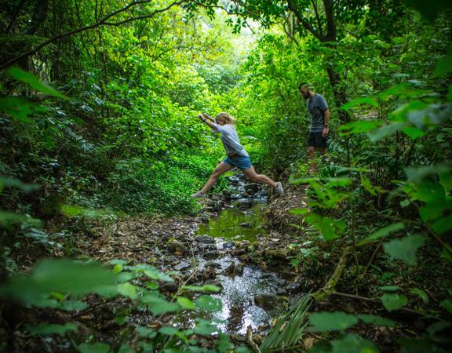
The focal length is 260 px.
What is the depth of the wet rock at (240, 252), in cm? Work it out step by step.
Endpoints: (232, 252), (247, 252)
Actual span ≈ 20.1 cm
Span in the image = 247 - 232 = 15 px
Depth = focal length × actual span / span in the image = 260 × 20.1 / 15 = 348.4 cm
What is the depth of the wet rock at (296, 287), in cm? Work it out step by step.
Endpoints: (286, 289), (302, 288)
Actual span ≈ 16.4 cm
Span in the image = √((302 - 286)² + (289 - 288)²) = 16 px
Depth = focal length × actual span / span in the image = 260 × 16.4 / 16 = 266.5 cm
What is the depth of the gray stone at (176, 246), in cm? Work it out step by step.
Endpoints: (168, 247), (186, 247)
Actual span ≈ 25.7 cm
Span in the image = 186 - 168 = 18 px
Depth = focal length × actual span / span in the image = 260 × 25.7 / 18 = 371.2 cm
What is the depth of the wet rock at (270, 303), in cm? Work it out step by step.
Endpoints: (253, 300), (283, 300)
Actual span ≈ 27.2 cm
Span in the image = 283 - 253 = 30 px
Depth = focal length × actual span / span in the image = 260 × 27.2 / 30 = 235.7 cm
